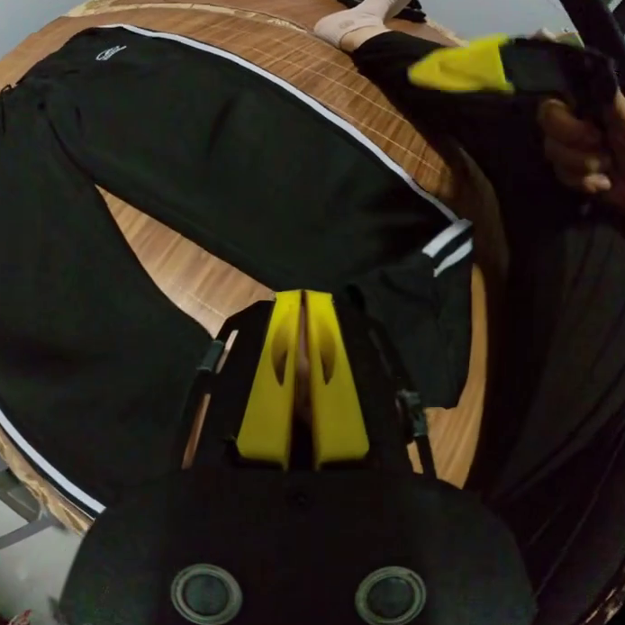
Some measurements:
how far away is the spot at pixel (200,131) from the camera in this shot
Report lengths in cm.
25.1 cm
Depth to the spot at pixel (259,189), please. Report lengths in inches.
10.1 in
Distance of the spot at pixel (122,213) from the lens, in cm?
23.1 cm
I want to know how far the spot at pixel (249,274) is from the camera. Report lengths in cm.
25.1 cm
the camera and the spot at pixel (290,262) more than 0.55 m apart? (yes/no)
no
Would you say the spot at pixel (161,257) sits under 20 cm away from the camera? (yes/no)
no
